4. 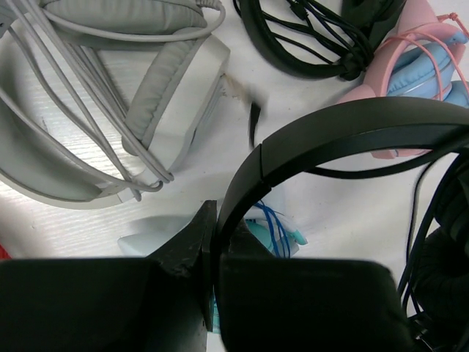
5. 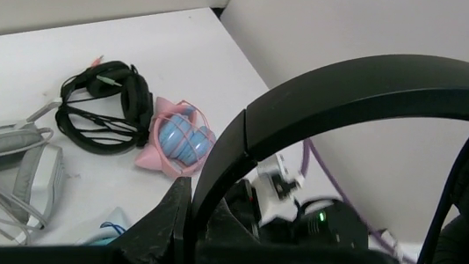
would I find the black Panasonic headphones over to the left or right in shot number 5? left
